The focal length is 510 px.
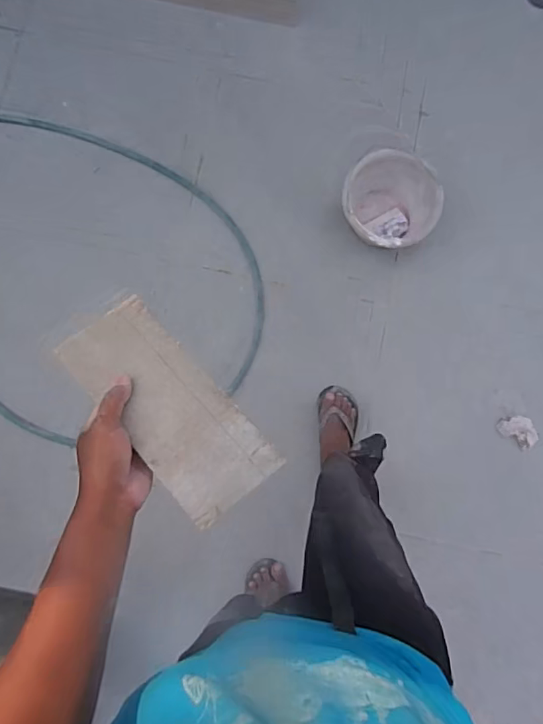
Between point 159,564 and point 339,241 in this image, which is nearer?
point 159,564

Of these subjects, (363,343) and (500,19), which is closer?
(363,343)

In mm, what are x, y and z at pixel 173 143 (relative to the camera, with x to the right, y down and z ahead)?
(-274, -614, 1439)

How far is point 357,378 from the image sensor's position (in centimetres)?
135.7

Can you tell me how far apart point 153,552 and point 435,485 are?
739mm

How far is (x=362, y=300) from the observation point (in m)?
1.378

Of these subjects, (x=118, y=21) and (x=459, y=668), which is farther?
(x=118, y=21)

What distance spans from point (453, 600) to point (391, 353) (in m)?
0.659

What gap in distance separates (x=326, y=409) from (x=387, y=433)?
0.725 feet

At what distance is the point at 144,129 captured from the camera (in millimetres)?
1453

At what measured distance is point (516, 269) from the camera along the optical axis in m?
1.399

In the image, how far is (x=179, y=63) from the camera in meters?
1.415

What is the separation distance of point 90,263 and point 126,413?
1006 mm

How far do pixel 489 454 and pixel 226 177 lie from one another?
3.422ft

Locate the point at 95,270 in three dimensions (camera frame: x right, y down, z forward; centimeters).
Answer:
(-47.1, -24.6, 137.7)

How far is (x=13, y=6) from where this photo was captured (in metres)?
1.398

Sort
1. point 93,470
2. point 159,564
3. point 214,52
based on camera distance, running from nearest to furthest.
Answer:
point 93,470 < point 159,564 < point 214,52

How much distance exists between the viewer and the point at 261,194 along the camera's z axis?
1.424 metres

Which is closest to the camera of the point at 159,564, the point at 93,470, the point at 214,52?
the point at 93,470

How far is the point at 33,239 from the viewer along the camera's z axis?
4.415ft

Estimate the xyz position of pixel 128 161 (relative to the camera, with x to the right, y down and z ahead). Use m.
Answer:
(-0.370, -0.518, 1.326)

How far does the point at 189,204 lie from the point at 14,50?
66.5cm

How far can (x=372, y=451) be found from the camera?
1.066m
